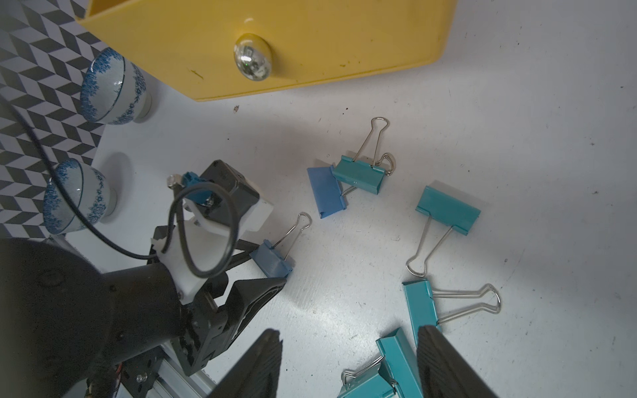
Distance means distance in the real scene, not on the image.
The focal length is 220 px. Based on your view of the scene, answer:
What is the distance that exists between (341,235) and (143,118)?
1.334ft

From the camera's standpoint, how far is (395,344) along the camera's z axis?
0.655 ft

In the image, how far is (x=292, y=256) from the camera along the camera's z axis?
10.12 inches

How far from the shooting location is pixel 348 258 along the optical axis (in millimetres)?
236

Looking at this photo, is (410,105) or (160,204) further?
(160,204)

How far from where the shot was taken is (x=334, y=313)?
233 millimetres

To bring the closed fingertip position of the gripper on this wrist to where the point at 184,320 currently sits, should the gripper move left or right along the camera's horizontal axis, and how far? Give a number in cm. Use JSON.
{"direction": "left", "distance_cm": 11.9}

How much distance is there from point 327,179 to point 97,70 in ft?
1.501

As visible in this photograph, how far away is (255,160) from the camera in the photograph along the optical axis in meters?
0.293

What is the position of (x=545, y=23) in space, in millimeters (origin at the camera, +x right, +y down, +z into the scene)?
(200, -157, 205)

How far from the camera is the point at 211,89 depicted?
0.180m

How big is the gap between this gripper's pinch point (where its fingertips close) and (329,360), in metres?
0.165

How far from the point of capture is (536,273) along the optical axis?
0.182 meters

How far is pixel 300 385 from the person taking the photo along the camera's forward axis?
23.5 cm

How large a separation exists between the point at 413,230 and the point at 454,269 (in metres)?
0.047

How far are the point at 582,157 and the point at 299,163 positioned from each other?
10.17 inches

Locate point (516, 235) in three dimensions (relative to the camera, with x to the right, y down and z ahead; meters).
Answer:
(0.161, 0.024, 0.190)

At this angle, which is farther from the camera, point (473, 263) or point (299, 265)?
point (299, 265)

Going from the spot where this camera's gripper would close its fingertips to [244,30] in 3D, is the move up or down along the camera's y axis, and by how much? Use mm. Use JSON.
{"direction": "up", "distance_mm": 143}

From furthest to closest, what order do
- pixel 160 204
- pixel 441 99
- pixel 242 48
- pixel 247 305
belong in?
pixel 160 204
pixel 441 99
pixel 247 305
pixel 242 48

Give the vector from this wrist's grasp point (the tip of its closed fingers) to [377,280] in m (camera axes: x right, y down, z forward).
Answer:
(0.045, 0.019, 0.129)

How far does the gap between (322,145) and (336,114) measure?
38mm

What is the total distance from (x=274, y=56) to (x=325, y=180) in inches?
5.01

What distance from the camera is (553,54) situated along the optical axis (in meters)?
0.200

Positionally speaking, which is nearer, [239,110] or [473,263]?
[473,263]

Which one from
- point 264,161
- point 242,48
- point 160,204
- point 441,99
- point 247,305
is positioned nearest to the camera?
point 242,48

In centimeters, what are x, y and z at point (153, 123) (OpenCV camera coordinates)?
(-29.8, -13.0, 37.9)
